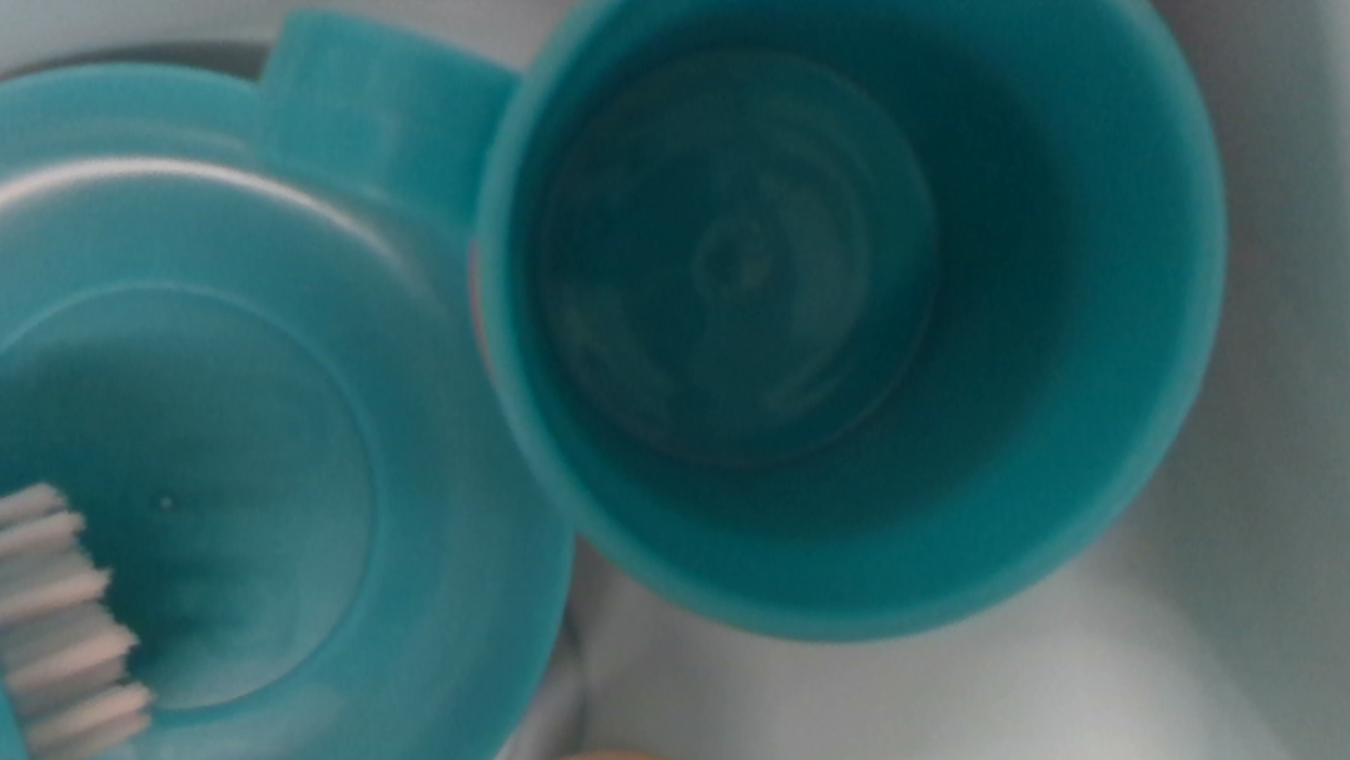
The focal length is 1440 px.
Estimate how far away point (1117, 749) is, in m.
0.176
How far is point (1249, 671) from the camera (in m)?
0.152
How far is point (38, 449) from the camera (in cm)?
17.0
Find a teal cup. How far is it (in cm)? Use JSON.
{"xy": [848, 286], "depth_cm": 15.2}
